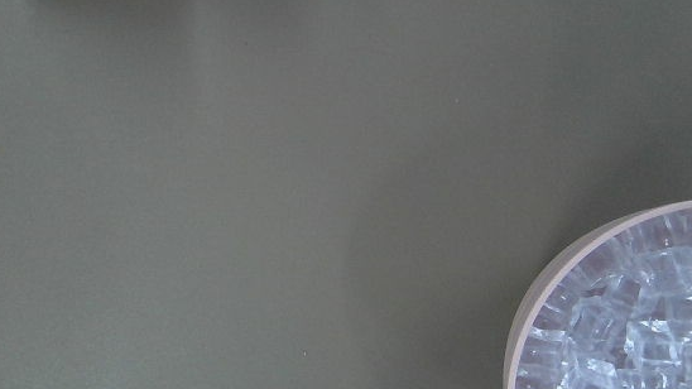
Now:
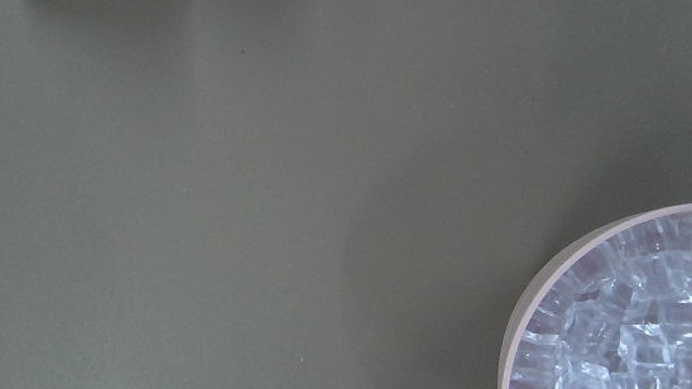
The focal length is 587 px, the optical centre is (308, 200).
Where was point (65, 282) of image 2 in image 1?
[65, 274]
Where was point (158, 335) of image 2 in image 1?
[160, 328]
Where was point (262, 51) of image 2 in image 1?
[265, 43]
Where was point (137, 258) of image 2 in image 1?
[138, 250]
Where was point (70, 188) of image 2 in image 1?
[71, 180]
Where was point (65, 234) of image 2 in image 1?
[65, 226]
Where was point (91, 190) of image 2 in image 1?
[92, 182]
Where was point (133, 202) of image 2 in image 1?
[134, 194]
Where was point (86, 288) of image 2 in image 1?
[87, 281]
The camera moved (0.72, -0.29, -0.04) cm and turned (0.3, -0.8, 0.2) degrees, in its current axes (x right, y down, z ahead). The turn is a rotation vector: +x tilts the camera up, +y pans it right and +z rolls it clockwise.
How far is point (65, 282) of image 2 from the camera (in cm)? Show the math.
In image 1: (65, 274)
Lens distortion: small
Corrected for the turn = (65, 274) rotated by (-0.3, 0.8, -0.2) degrees = (75, 278)
Shift in x = 75 - 65 = 10 px
Pixels from centre = 75 - 308 = -233 px
Depth = (focal length * move right - pixels from centre * move ahead) / shift = (587 * 0.72 - (-233) * (-0.04)) / 10 = (422.64 - 9.32) / 10 = 413.32 / 10 = 41.3 cm
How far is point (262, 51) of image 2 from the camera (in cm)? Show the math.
In image 1: (265, 43)
Lens distortion: small
Corrected for the turn = (265, 43) rotated by (-0.3, 0.8, -0.2) degrees = (273, 47)
Shift in x = 273 - 262 = 11 px
Pixels from centre = 273 - 308 = -35 px
Depth = (focal length * move right - pixels from centre * move ahead) / shift = (587 * 0.72 - (-35) * (-0.04)) / 11 = (422.64 - 1.4) / 11 = 421.24 / 11 = 38.3 cm
